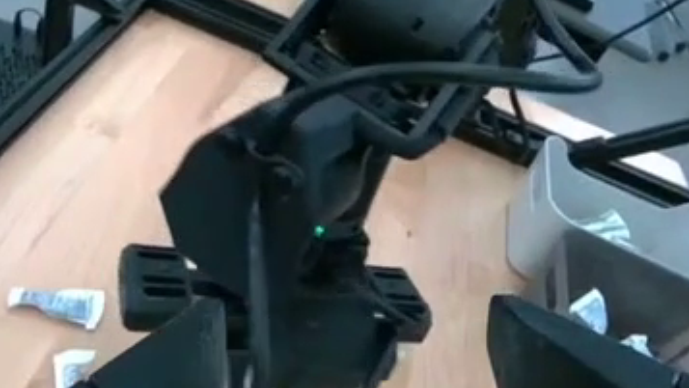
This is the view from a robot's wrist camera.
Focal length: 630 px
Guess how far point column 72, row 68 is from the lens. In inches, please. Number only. 21.4
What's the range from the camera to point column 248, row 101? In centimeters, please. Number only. 62.6
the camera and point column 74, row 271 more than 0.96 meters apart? no
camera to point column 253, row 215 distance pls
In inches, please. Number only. 9.0
